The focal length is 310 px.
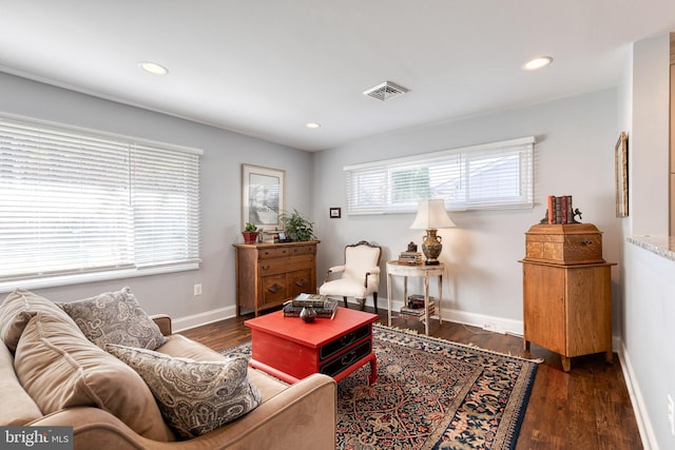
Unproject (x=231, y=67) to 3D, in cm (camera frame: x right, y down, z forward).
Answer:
(-80, -119, 238)

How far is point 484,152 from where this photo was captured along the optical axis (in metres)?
3.42

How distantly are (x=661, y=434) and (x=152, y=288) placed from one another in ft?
12.5

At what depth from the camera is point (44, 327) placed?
107cm

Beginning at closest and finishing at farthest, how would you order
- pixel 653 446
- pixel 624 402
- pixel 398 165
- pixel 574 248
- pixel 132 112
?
pixel 653 446 → pixel 624 402 → pixel 574 248 → pixel 132 112 → pixel 398 165

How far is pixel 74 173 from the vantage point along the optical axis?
2750 millimetres

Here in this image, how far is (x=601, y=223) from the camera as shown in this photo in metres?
2.84

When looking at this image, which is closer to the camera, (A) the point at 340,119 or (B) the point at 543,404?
(B) the point at 543,404

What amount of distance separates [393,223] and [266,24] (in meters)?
2.80

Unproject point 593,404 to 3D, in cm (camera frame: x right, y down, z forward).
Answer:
(160, 112, 196)

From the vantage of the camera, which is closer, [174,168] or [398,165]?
[174,168]

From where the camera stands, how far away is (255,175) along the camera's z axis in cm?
423

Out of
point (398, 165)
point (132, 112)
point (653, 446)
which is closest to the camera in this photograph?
point (653, 446)

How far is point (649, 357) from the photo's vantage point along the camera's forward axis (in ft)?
5.31

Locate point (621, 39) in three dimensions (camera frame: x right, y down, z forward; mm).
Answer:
(1833, -1197, 2029)

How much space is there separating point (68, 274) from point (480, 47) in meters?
3.74

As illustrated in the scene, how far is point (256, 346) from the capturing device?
7.17ft

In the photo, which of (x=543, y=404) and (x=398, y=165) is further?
(x=398, y=165)

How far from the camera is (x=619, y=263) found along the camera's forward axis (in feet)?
8.79

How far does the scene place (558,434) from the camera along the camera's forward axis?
67.0 inches

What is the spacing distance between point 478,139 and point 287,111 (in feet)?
6.88

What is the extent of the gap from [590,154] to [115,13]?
3.76m

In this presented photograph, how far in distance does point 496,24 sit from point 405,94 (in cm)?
107
